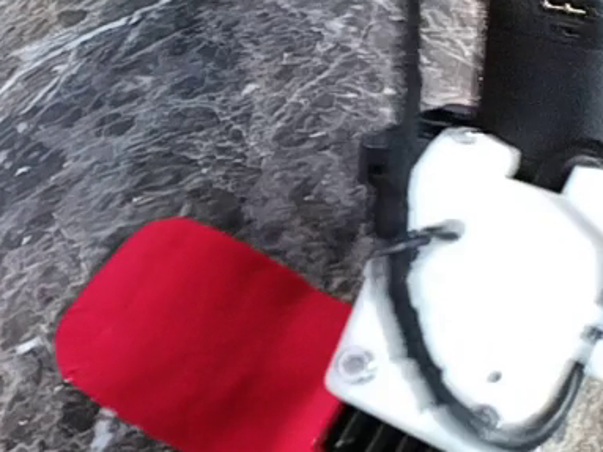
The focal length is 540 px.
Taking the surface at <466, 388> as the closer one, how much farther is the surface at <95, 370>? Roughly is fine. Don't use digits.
Four inches.
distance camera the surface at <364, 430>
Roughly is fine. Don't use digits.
Four inches.
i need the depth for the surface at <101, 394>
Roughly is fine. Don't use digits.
Seven inches.
